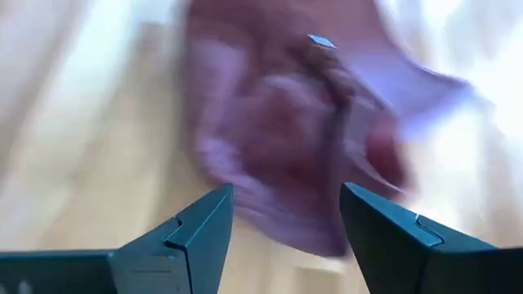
Along the gripper's axis, how far is the hat @ (302, 139) ahead of the jaws? (Unit: centimeters) Tell me briefly. The hat @ (302, 139): 7.6 centimetres.
is the hat @ (302, 139) on the gripper's right side
Return a boolean. True
